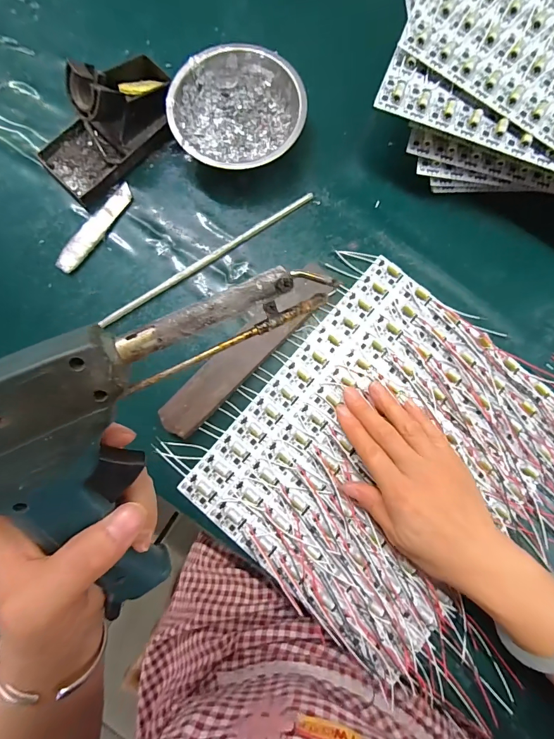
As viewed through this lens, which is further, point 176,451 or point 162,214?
point 162,214

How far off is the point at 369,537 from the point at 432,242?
0.28 metres

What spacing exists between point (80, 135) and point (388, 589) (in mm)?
516

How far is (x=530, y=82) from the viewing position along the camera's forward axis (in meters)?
0.30

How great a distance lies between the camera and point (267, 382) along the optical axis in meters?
0.33

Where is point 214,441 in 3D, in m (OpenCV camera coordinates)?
(-0.056, 0.065, 0.324)

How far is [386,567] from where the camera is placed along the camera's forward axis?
1.011 ft

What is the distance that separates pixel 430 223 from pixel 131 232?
29.6 cm

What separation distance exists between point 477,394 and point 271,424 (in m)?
0.19

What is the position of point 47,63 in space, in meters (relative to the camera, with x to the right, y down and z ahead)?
(-0.244, -0.325, 0.380)

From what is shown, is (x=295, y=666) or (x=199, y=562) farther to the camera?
(x=199, y=562)

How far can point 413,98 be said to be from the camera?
0.998ft

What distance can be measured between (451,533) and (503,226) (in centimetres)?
30.4

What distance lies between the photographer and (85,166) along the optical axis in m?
0.36

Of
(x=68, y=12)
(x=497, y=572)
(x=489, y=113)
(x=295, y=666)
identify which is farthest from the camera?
(x=68, y=12)

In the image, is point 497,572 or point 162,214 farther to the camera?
point 162,214

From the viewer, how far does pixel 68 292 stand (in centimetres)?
34.1

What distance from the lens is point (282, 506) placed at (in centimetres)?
31.6

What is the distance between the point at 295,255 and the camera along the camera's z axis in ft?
1.15

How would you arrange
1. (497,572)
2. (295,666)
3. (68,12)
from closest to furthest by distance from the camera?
(497,572) → (295,666) → (68,12)

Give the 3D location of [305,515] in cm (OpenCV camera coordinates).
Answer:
(2.5, 12.8, 31.5)

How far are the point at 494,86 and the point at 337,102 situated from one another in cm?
15.2

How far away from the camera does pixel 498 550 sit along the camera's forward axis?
0.27m
